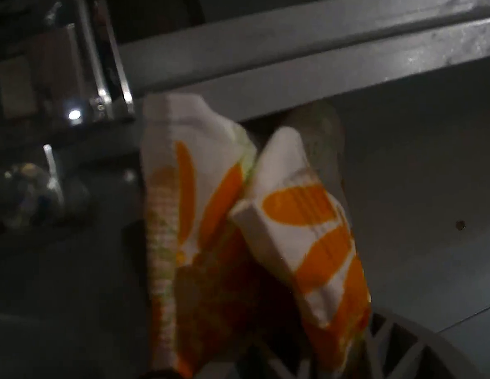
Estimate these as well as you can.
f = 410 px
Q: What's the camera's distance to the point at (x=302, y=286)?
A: 8.0 cm
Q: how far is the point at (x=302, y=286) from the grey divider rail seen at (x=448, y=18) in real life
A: 8.4 cm
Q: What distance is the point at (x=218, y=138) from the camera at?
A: 8.4 cm
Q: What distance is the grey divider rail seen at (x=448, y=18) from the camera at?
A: 10.2 cm
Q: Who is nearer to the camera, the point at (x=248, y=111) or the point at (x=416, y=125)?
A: the point at (x=248, y=111)
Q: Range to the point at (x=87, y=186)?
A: 7.8 cm
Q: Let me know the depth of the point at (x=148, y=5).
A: 19.3 cm
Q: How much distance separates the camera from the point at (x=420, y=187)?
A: 17.9 cm
